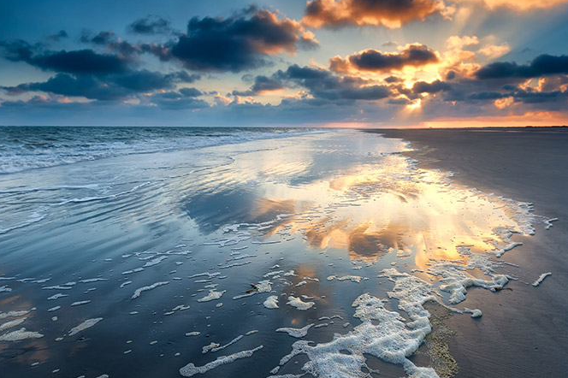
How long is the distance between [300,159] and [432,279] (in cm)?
1529

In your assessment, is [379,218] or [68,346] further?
[379,218]

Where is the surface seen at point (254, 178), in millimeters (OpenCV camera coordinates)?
(-1254, -427, 12724)

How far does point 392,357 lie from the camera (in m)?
2.92

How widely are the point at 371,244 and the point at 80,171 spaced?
15.5 m

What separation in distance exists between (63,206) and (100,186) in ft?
9.74

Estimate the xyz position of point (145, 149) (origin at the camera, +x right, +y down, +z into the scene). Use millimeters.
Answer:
(-13491, -3841, 29170)

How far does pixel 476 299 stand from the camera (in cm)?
389

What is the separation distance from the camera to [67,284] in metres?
4.17

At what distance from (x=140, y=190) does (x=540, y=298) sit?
34.5 ft

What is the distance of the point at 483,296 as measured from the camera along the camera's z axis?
3.95 m

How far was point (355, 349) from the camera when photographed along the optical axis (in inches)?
119

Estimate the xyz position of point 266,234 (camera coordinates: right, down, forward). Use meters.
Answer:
(-0.37, 0.94, 6.22)

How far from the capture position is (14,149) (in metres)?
25.1

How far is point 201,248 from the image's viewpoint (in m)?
5.54

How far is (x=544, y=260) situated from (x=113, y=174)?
1507cm

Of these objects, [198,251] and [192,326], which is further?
[198,251]

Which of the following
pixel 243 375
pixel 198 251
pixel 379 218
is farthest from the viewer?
pixel 379 218

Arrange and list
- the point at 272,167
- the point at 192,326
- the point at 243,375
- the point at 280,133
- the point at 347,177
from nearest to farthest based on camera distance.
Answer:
the point at 243,375
the point at 192,326
the point at 347,177
the point at 272,167
the point at 280,133

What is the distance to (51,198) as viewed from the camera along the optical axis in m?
9.16

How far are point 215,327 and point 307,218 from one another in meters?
4.16

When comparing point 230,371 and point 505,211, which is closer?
point 230,371

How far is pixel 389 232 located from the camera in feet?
20.4
